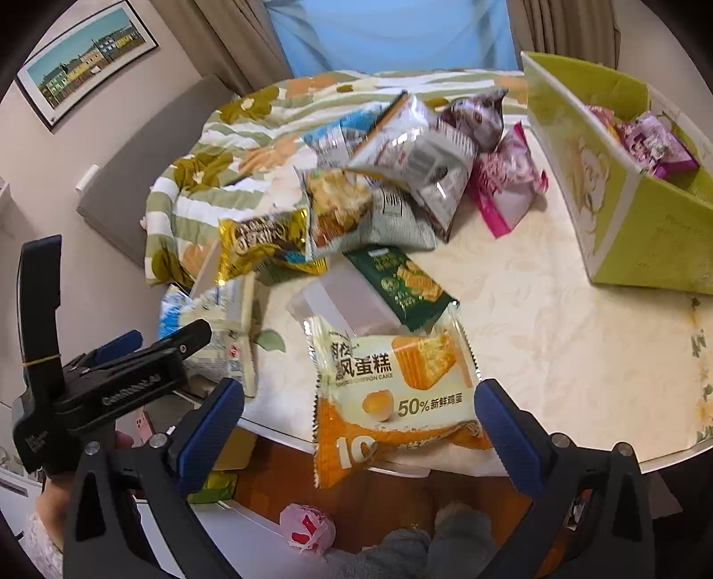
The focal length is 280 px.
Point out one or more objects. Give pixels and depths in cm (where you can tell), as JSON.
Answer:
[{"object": "chiffon cake packet", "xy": [392, 392], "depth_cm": 13.5}, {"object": "green box", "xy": [624, 213]}]

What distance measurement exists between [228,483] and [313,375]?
3.401 feet

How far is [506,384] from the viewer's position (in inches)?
6.21

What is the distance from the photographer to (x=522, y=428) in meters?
0.069

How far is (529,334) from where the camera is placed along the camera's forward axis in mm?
167

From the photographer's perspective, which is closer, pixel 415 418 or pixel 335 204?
pixel 415 418

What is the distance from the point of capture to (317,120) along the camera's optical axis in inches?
30.00

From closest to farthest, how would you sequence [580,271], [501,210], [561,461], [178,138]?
1. [561,461]
2. [580,271]
3. [501,210]
4. [178,138]

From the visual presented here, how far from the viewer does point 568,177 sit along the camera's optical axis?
0.561 ft

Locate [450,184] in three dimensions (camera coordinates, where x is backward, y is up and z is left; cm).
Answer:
(-19.1, 9.3, -7.3)

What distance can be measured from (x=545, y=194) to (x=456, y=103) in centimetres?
12.5

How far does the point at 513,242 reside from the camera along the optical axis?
0.203 m

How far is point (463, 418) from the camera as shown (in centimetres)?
12.5

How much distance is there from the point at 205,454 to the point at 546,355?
20.2 cm

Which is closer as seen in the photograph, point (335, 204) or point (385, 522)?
point (335, 204)

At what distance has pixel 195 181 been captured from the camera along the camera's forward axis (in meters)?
0.727

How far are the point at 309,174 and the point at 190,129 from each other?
1.129 m

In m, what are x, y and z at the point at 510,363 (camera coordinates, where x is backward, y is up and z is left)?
(-0.164, -0.042, -0.106)
